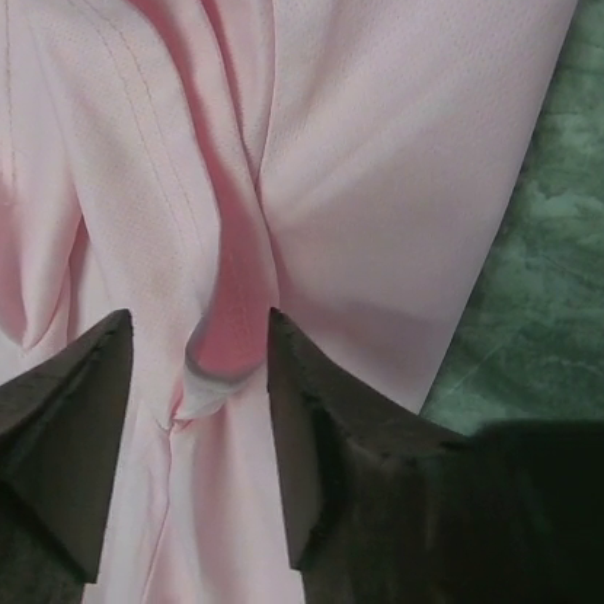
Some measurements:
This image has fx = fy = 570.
Q: Robot, how far forward along the approach axis is the pink cloth at pixel 192,117 from your fingertips?
A: approximately 2.1 inches
Q: how far sideways is the pink cloth at pixel 192,117 from the tool tip
A: left 0.1 inches
